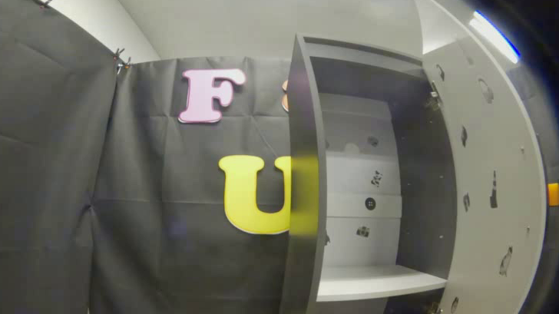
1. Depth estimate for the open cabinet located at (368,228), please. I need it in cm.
about 73.9 cm
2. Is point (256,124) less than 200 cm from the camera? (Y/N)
Y
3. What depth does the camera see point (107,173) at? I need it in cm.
about 81.6 cm
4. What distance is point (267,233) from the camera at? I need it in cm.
about 85.6 cm
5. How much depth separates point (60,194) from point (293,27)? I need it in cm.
about 170.0 cm
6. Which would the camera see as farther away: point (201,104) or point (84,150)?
point (201,104)
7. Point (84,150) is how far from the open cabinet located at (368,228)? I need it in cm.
about 109.9 cm
